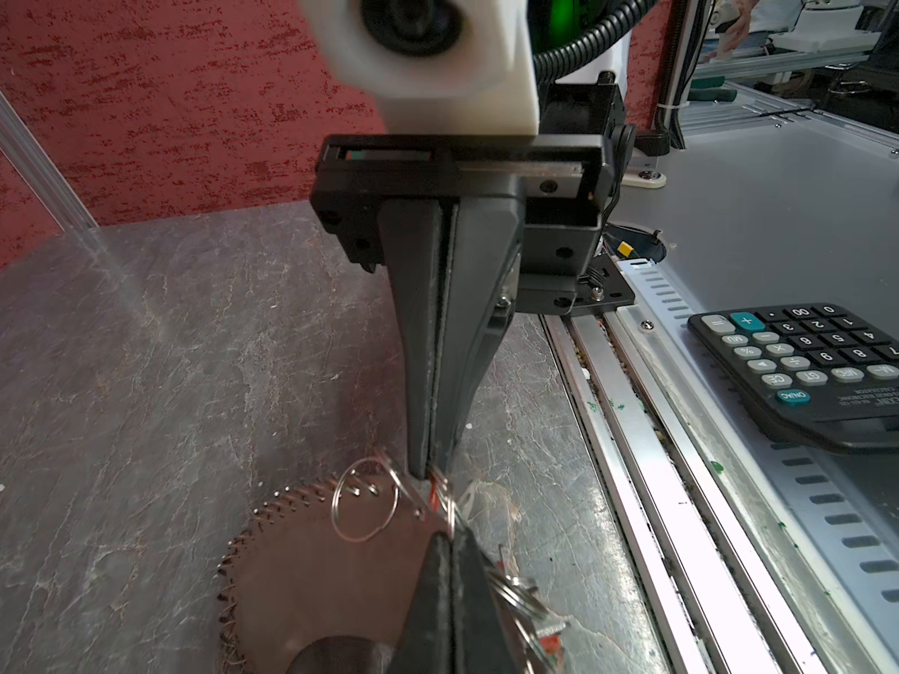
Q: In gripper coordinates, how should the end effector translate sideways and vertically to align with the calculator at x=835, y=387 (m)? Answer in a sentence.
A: The gripper should go 0.239 m to the right and 0.044 m down.
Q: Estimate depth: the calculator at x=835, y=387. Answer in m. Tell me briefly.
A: It's 0.233 m away.
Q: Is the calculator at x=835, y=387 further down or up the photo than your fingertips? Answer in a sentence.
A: In the photo, the calculator at x=835, y=387 appears further up.
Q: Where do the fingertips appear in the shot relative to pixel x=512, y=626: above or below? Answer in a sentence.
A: The fingertips appear above pixel x=512, y=626 in the shot.
